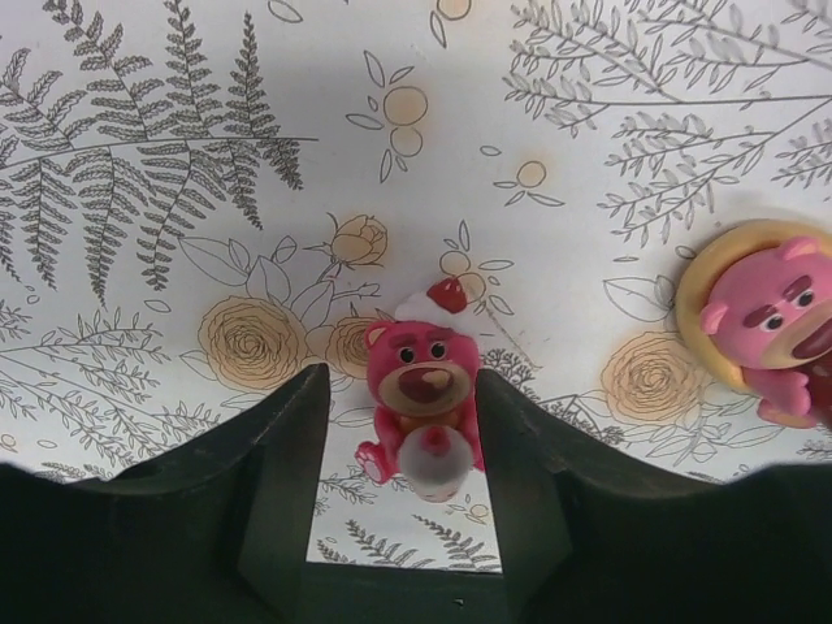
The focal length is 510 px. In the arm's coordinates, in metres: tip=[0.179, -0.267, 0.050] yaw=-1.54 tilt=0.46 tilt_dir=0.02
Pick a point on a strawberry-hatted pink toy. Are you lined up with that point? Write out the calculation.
Strawberry-hatted pink toy: pixel (423, 364)
Going straight down, the gripper lands at: (401, 373)
Gap right in the image ≈ 0.007 m
Gap up in the image ≈ 0.004 m
Image right, in the arm's axes = (cos(yaw), sin(yaw)) = (cos(-1.54), sin(-1.54)) = (0.031, -1.000)
Image up, in the arm's axes = (-sin(yaw), cos(yaw)) = (1.000, 0.031)
Move = gap right * image right + gap up * image up = 0.007 * (0.031, -1.000) + 0.004 * (1.000, 0.031) = (0.004, -0.007) m
Target = tip + move = (0.179, -0.267) + (0.004, -0.007) = (0.183, -0.274) m
Distance to move = sqrt(0.004^2 + (-0.007)^2) = 0.008 m
Lined up (within 0.02 m)? 0.008 < 0.02, so yes
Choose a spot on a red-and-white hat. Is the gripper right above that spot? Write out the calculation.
Red-and-white hat: pixel (440, 306)
Going straight down, the gripper lands at: (401, 373)
Gap right in the image ≈ 0.012 m
Gap up in the image ≈ 0.014 m
Image right, in the arm's axes = (cos(yaw), sin(yaw)) = (cos(-1.54), sin(-1.54)) = (0.031, -1.000)
Image up, in the arm's axes = (-sin(yaw), cos(yaw)) = (1.000, 0.031)
Move = gap right * image right + gap up * image up = 0.012 * (0.031, -1.000) + 0.014 * (1.000, 0.031) = (0.014, -0.012) m
Target = tip + move = (0.179, -0.267) + (0.014, -0.012) = (0.193, -0.279) m
Distance to move = sqrt(0.014^2 + (-0.012)^2) = 0.018 m
Lined up (within 0.02 m)? 0.018 < 0.02, so yes
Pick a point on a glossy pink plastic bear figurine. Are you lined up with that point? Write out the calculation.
Glossy pink plastic bear figurine: pixel (767, 315)
Going straight down, the gripper lands at: (401, 373)
Gap right in the image ≈ 0.098 m
Gap up in the image ≈ 0.023 m
Image right, in the arm's axes = (cos(yaw), sin(yaw)) = (cos(-1.54), sin(-1.54)) = (0.031, -1.000)
Image up, in the arm's axes = (-sin(yaw), cos(yaw)) = (1.000, 0.031)
Move = gap right * image right + gap up * image up = 0.098 * (0.031, -1.000) + 0.023 * (1.000, 0.031) = (0.026, -0.097) m
Target = tip + move = (0.179, -0.267) + (0.026, -0.097) = (0.205, -0.364) m
Distance to move = sqrt(0.026^2 + (-0.097)^2) = 0.100 m
Lined up (within 0.02 m)? 0.100 >= 0.02, so no
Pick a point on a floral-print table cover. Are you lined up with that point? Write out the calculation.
Floral-print table cover: pixel (235, 178)
Going straight down, the gripper lands at: (401, 373)
Gap right in the image ≈ -0.051 m
Gap up in the image ≈ 0.053 m
Image right, in the arm's axes = (cos(yaw), sin(yaw)) = (cos(-1.54), sin(-1.54)) = (0.031, -1.000)
Image up, in the arm's axes = (-sin(yaw), cos(yaw)) = (1.000, 0.031)
Move = gap right * image right + gap up * image up = -0.051 * (0.031, -1.000) + 0.053 * (1.000, 0.031) = (0.051, 0.053) m
Target = tip + move = (0.179, -0.267) + (0.051, 0.053) = (0.230, -0.214) m
Distance to move = sqrt(0.051^2 + 0.053^2) = 0.074 m
Lined up (within 0.02 m)? 0.074 >= 0.02, so no
